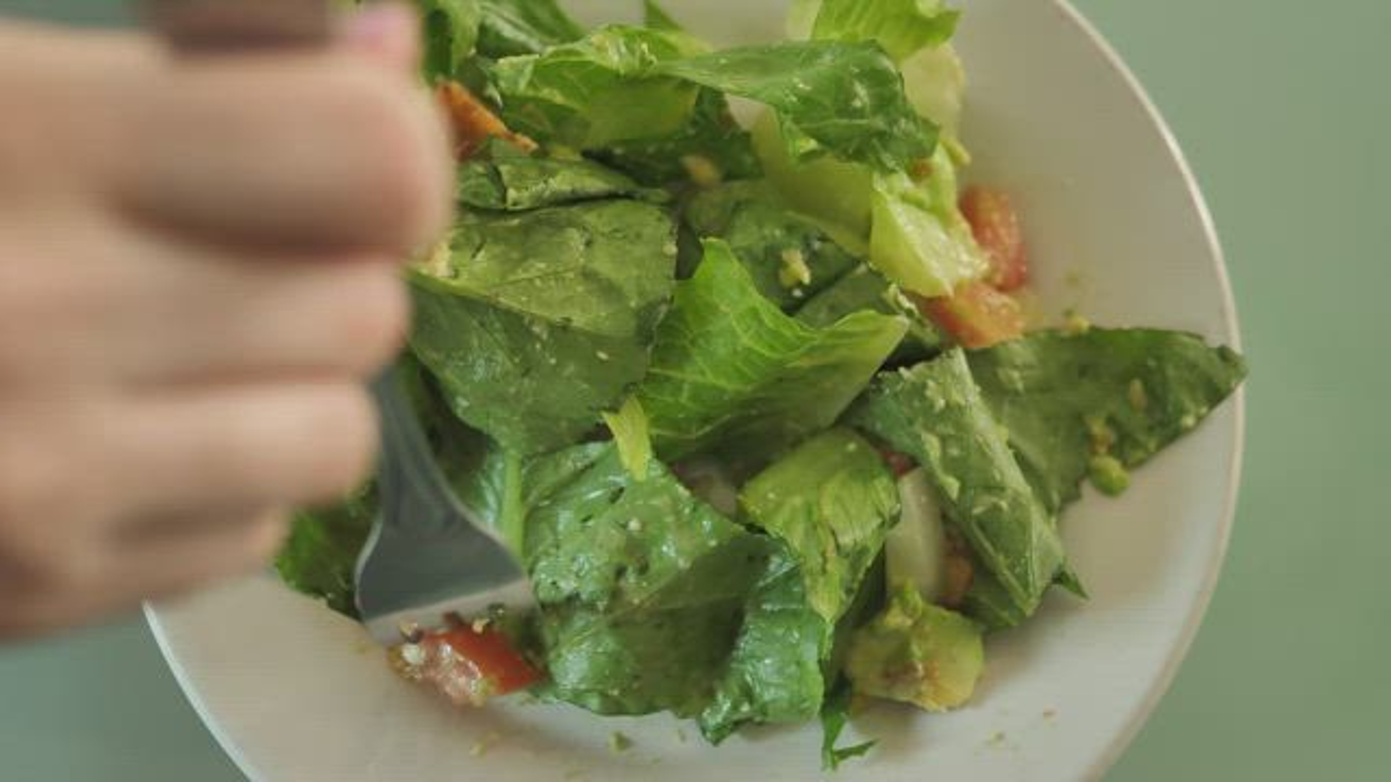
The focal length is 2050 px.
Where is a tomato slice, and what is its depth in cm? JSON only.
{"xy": [466, 663], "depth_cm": 40.1}
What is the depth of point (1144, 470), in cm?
41.8
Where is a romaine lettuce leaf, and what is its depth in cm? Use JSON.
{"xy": [670, 81], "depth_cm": 40.9}
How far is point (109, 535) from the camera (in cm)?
22.1
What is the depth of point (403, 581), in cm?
39.0
